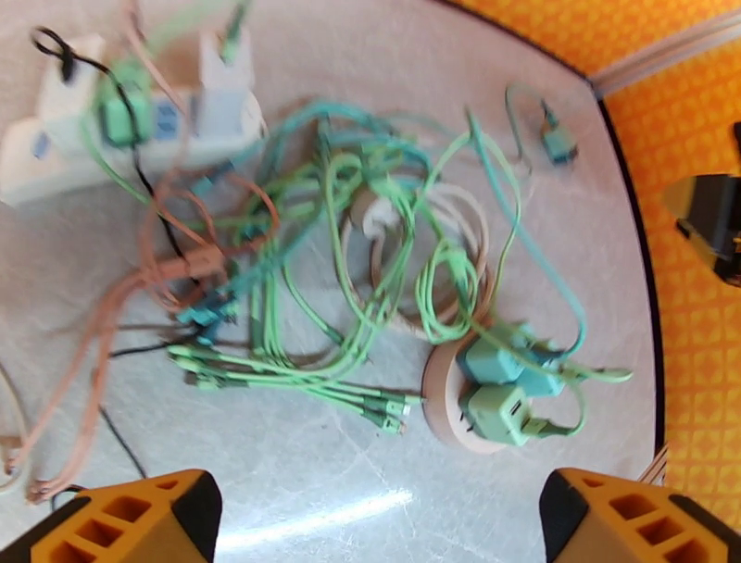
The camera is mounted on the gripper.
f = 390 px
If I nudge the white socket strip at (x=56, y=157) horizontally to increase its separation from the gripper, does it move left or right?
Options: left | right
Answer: left
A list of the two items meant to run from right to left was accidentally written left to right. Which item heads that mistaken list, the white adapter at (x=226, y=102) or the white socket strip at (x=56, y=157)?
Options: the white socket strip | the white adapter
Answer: the white socket strip
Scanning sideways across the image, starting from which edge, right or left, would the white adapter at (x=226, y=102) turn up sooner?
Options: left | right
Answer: left
